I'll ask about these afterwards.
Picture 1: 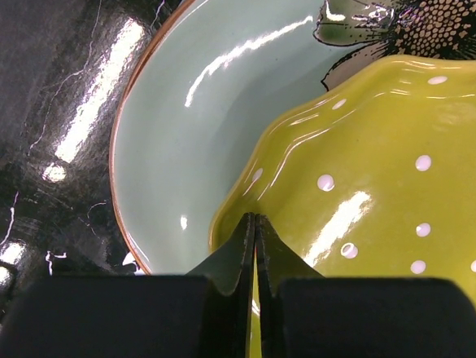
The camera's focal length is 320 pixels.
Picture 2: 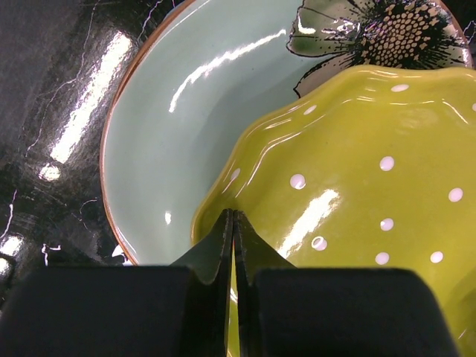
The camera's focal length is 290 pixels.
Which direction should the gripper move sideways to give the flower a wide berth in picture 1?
left
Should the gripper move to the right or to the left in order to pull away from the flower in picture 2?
left
